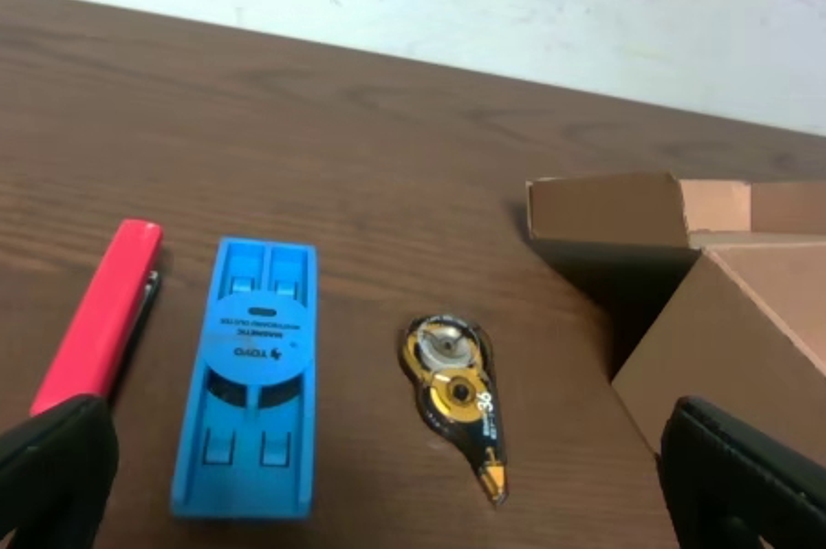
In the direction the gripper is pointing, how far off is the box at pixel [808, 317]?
~0.200 meters
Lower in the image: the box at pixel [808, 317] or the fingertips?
the fingertips
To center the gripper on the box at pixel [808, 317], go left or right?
right
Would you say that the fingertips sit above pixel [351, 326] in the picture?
no
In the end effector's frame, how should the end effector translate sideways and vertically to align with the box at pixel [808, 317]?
0.236 meters right and 0.120 meters down
